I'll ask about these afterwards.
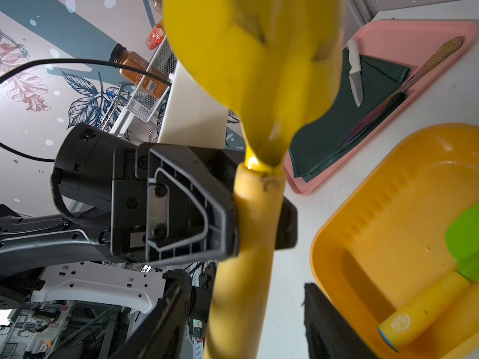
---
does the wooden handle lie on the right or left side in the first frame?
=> Right.
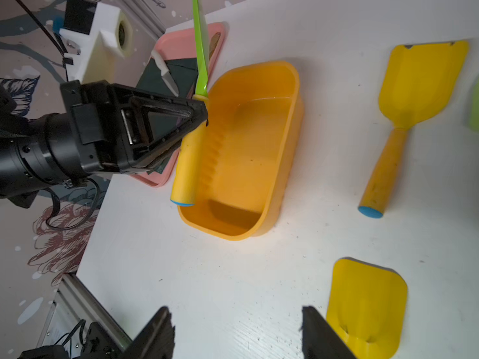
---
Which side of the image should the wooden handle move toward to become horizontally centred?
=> Left.
